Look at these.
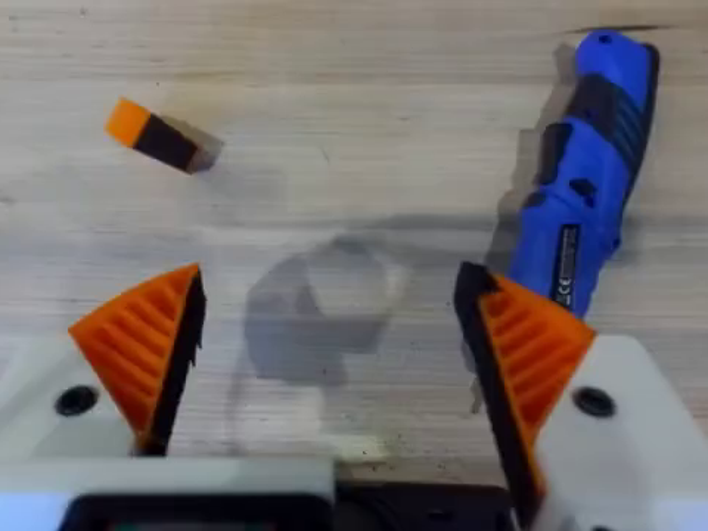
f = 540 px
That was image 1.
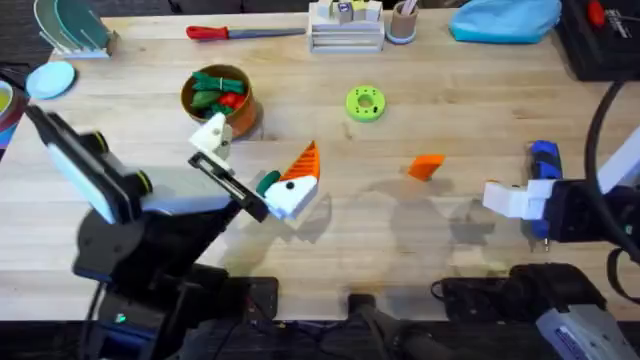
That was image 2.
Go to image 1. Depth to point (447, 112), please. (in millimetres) 328
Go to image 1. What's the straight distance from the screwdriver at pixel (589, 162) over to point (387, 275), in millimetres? 126
